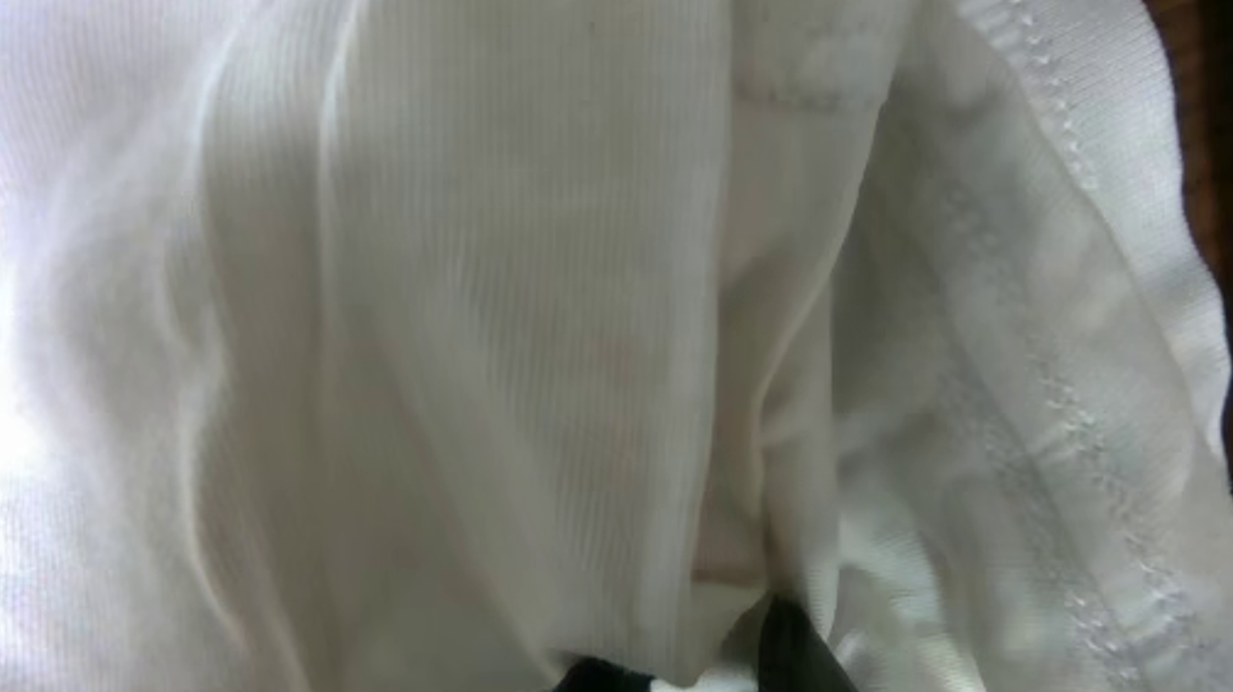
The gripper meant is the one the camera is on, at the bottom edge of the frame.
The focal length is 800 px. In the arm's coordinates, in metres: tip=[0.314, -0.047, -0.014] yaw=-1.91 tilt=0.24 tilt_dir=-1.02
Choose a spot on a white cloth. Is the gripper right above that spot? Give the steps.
White cloth: pixel (492, 338)
Where the gripper would land: (702, 671)
Error right in the picture ~ -0.022 m
Error up in the picture ~ 0.041 m
Picture right, in the arm's axes = (cos(yaw), sin(yaw)) = (cos(-1.91), sin(-1.91)) = (-0.333, -0.943)
Picture up, in the arm's axes = (-sin(yaw), cos(yaw)) = (0.943, -0.333)
Move = error right * picture right + error up * picture up = -0.022 * (-0.333, -0.943) + 0.041 * (0.943, -0.333) = (0.046, 0.007) m
Target = tip + move = (0.314, -0.047) + (0.046, 0.007) = (0.360, -0.040) m
Length of the move = sqrt(0.046**2 + 0.007**2) = 0.047 m
Lined up (within 0.02 m)? 0.047 >= 0.02, so no
